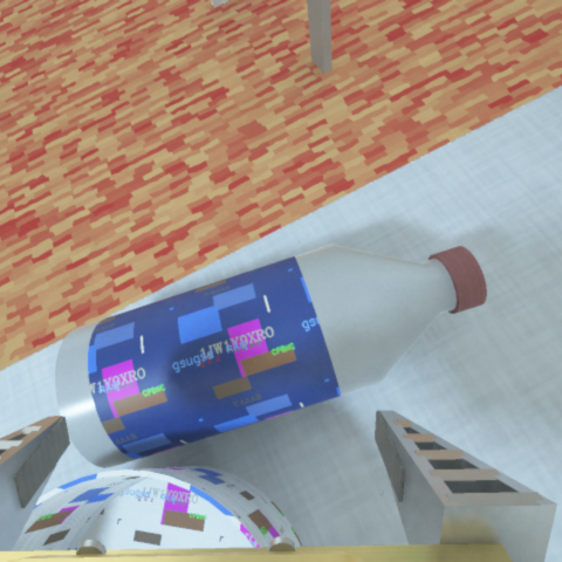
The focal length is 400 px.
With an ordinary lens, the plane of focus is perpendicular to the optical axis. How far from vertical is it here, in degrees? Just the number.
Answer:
67
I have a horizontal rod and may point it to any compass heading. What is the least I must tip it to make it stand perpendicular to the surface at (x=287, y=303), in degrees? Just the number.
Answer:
87
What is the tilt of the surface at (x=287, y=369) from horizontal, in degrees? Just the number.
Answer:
39
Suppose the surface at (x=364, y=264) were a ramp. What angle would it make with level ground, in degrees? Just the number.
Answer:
37
